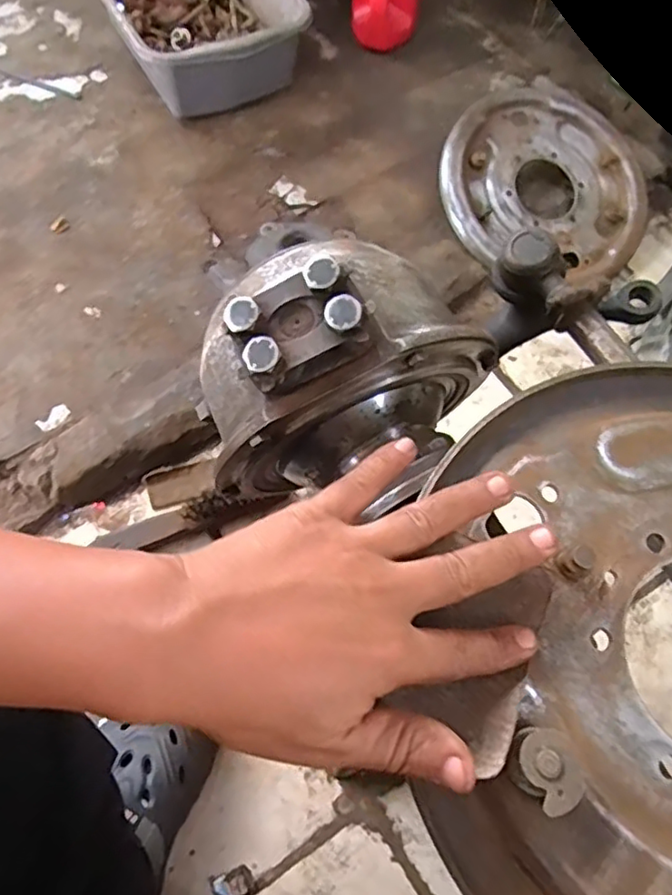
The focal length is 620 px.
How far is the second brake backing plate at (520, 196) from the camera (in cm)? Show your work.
Edge pixels: (438, 186), (646, 187)
Real span ~ 28.8 cm
Apparent span = sqrt((646 - 438)**2 + (187 - 186)**2) = 208 px
Distance = focal length * real span / apparent span = 620 * 28.8 / 208 = 85.8 cm
